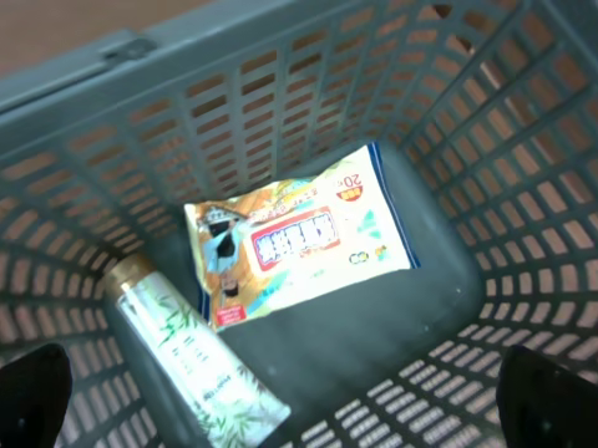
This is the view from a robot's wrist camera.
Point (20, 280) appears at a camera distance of 26 cm.
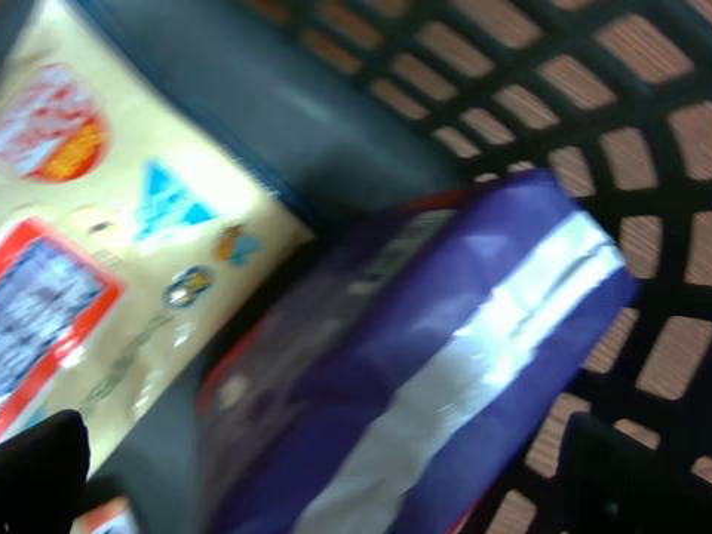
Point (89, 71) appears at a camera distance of 17 cm.
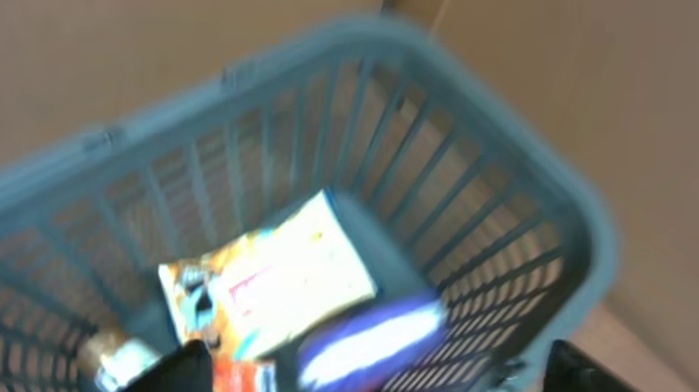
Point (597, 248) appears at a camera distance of 32 cm.
